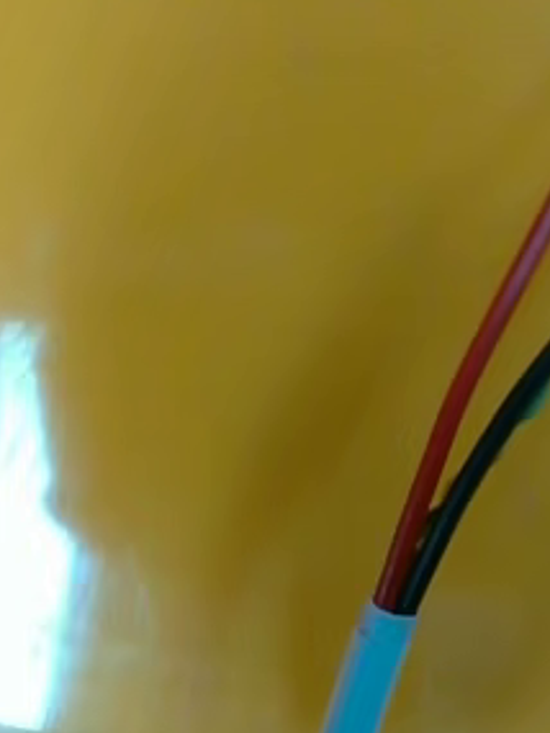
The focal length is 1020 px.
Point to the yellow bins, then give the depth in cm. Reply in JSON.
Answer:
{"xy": [8, 531], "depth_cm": 10.8}

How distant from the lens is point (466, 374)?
98 millimetres

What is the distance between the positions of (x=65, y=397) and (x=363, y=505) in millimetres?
32

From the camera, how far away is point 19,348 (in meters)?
0.100

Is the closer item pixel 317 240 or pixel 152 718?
pixel 317 240

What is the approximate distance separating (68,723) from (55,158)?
6.4 centimetres

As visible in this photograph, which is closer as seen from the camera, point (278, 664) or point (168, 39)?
point (168, 39)

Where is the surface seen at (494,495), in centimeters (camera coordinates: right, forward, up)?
(2.2, 10.3, -1.3)

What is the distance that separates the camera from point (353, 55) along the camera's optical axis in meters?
0.087

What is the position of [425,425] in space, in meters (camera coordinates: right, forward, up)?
(0.015, 0.100, -0.006)

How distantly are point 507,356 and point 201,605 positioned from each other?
42 millimetres

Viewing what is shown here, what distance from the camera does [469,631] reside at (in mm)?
109

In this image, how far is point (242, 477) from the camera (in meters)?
0.104

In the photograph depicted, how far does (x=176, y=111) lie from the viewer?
90mm

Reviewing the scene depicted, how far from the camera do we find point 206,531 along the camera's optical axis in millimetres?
106

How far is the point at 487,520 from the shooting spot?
0.104 m

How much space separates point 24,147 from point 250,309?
25mm
